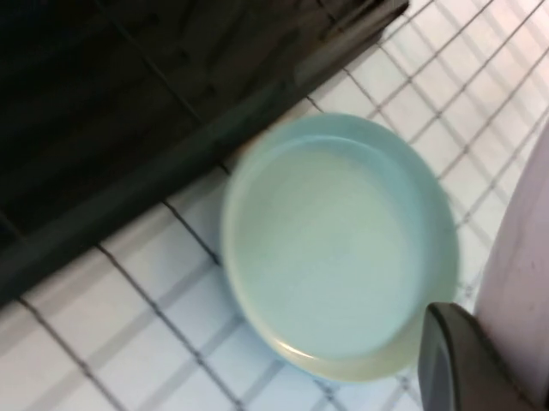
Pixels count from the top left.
If you measured from the camera, would the surface at (x=29, y=334) or the surface at (x=425, y=18) be closer? -> the surface at (x=29, y=334)
Find the mint plate and give the pixel. -> (x=339, y=244)
Find the distance between the surface at (x=370, y=228) and the camera. -> around 385 mm
